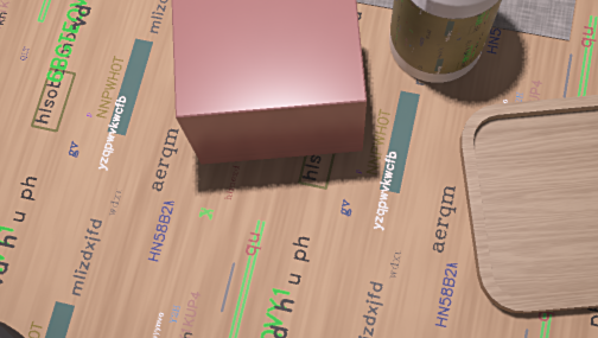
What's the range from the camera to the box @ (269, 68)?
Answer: Around 49.4 cm.
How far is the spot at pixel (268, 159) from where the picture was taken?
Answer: Depth: 57.9 cm.
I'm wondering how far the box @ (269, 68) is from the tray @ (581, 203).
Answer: roughly 22.3 cm
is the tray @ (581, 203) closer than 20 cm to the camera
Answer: No
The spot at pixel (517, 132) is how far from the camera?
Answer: Estimated at 57.4 cm.
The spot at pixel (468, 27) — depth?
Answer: 50.7 cm.
